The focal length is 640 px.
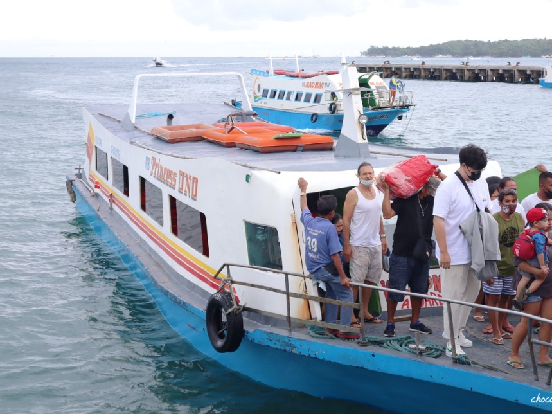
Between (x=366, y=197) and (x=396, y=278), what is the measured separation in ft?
2.73

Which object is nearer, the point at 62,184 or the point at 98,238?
the point at 98,238

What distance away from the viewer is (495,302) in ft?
20.5

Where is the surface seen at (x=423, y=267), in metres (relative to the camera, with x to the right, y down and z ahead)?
(1.41, 0.58, 6.18)

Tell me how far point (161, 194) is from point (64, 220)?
8604mm

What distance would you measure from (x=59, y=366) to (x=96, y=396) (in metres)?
1.10

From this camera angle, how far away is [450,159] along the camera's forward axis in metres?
7.74

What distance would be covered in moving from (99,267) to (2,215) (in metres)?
6.12

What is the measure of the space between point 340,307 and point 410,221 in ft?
3.68

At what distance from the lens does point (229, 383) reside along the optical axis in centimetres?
791

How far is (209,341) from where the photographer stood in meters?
7.78

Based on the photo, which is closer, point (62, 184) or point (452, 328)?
point (452, 328)

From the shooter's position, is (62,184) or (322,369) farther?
(62,184)

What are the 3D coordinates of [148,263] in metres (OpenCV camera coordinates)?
(-1.91, 0.85, 9.61)

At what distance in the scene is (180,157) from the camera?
8362 mm

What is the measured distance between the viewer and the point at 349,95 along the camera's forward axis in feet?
25.6

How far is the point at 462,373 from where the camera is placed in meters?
5.33

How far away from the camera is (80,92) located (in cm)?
6785

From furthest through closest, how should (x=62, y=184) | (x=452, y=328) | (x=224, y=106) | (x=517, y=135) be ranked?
1. (x=517, y=135)
2. (x=62, y=184)
3. (x=224, y=106)
4. (x=452, y=328)

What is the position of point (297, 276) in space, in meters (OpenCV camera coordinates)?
(0.21, 0.67, 6.24)

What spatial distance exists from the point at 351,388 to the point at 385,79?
7370cm

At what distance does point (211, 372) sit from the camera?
322 inches

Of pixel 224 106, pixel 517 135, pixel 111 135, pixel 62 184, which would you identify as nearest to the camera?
pixel 111 135
